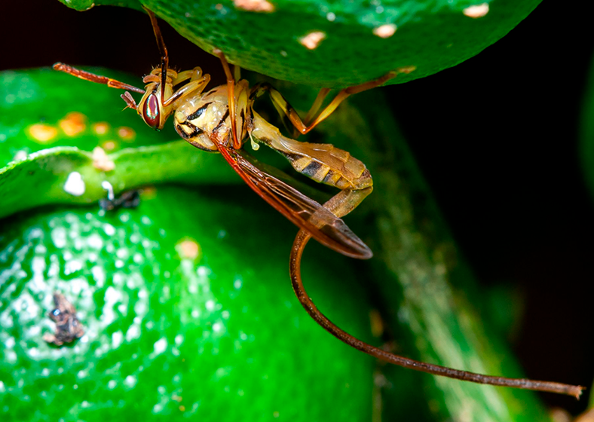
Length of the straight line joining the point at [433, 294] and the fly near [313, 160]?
It's about 1.2 cm.

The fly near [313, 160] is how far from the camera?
Approximately 4.5 cm.

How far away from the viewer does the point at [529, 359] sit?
Estimated at 6.5 cm.

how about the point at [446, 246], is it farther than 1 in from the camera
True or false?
True.

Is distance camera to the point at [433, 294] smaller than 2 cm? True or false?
False.

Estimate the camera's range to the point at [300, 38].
It's about 3.6 cm away.

